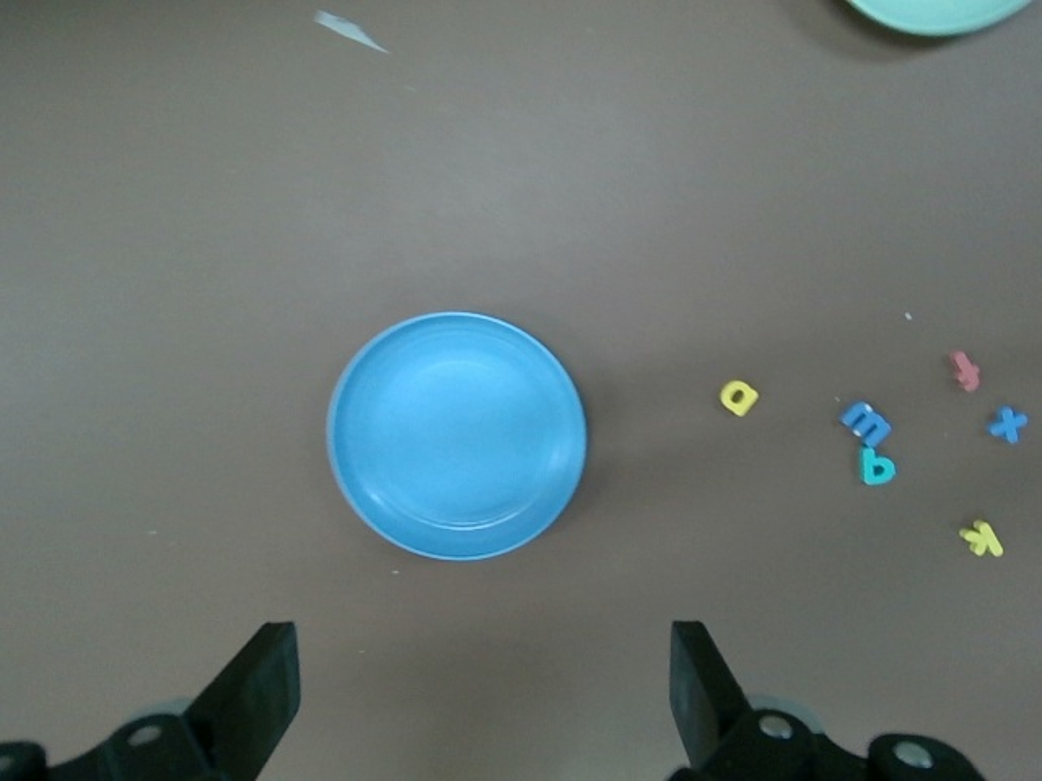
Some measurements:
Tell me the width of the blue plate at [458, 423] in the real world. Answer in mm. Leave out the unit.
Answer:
198
